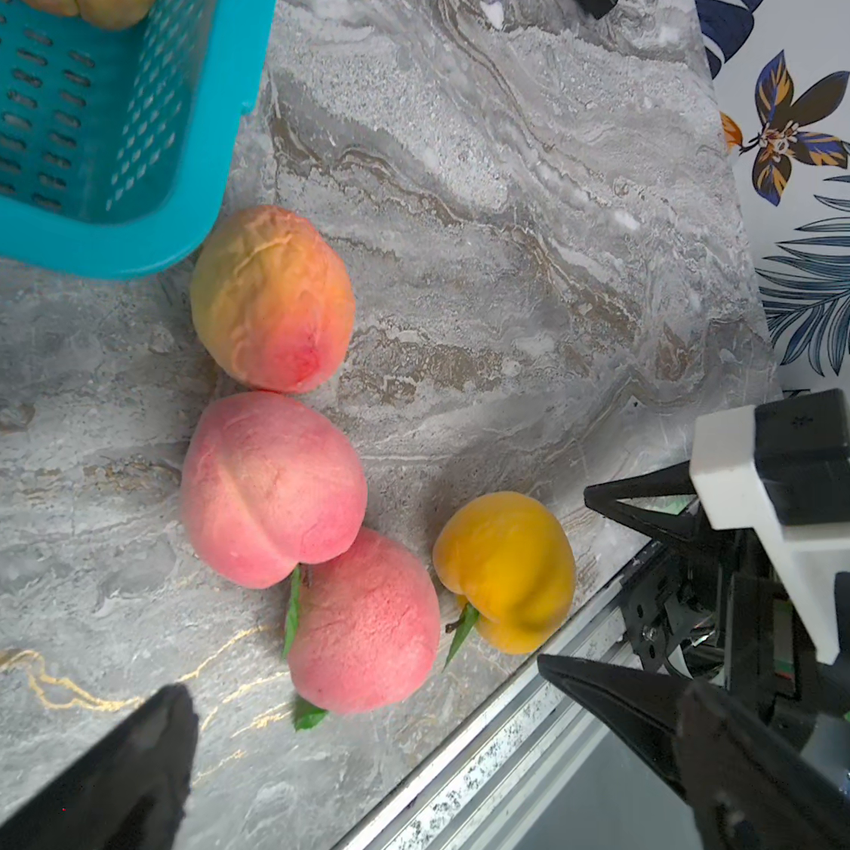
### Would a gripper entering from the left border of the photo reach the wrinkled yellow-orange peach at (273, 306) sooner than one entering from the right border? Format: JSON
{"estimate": "yes"}

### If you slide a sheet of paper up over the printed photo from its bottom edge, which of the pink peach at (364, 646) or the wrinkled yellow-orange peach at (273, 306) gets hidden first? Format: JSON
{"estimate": "the pink peach"}

